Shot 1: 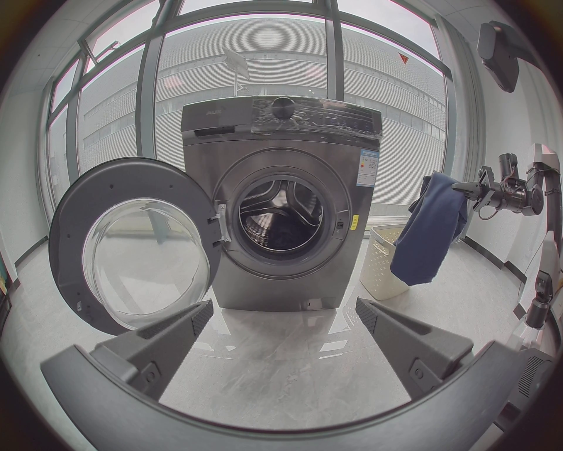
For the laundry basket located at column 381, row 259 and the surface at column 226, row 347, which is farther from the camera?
The laundry basket located at column 381, row 259.
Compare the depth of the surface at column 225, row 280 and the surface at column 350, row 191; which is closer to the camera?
The surface at column 350, row 191.
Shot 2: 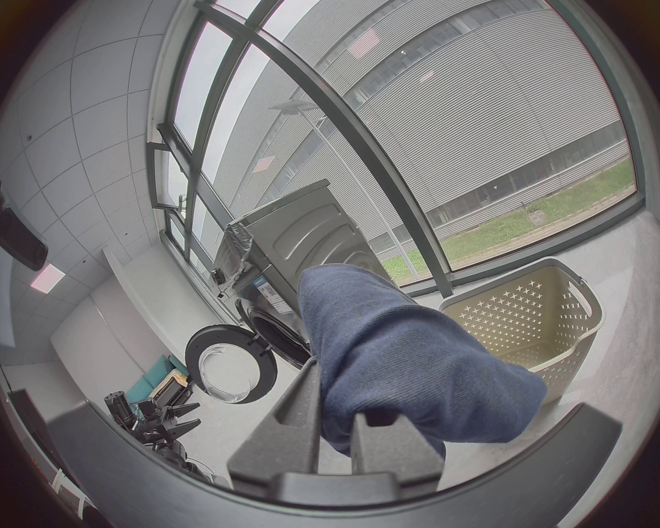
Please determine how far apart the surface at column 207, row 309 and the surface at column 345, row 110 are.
425.4cm.
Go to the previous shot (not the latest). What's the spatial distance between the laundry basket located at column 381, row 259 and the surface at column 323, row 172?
55.1cm.
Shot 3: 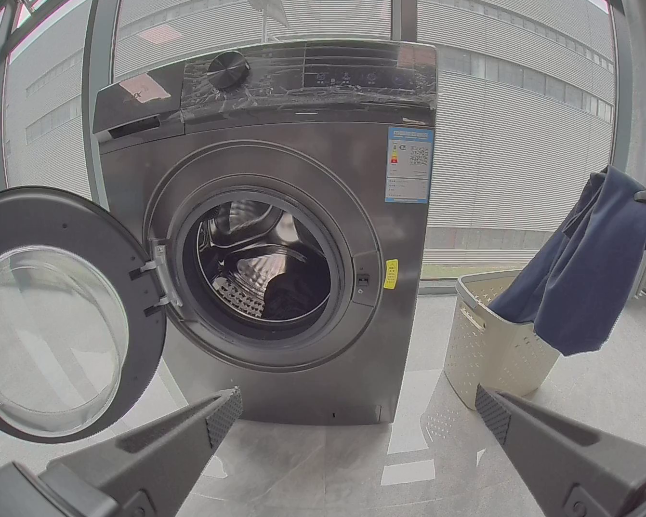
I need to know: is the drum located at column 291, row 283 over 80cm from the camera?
No.
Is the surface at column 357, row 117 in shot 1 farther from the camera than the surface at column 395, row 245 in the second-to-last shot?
No.
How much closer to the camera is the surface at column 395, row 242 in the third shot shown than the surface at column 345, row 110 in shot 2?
28.4cm.
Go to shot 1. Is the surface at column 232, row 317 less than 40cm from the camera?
No.
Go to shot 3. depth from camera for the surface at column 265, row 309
60.1cm.
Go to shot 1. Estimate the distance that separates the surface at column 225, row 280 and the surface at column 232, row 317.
22.0cm.
